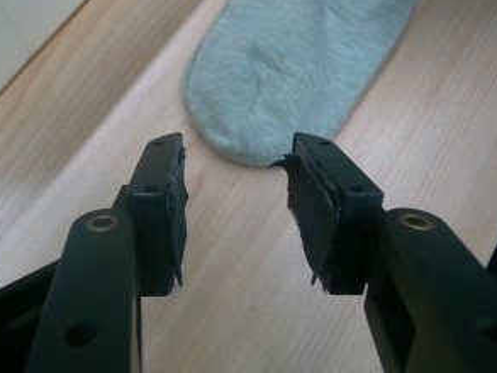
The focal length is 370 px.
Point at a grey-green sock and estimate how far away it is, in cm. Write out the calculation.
Location: (297, 41)
Endpoints: (228, 5), (363, 84)
Size in pixels = √((363 - 228)² + (84 - 5)²) = 156 px
True size ≈ 7.1 cm
Depth = focal length · true size / size in pixels = 370 · 7.1 / 156 = 16.8 cm
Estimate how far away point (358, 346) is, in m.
0.148
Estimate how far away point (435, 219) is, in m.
0.075
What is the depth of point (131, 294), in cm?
5.8
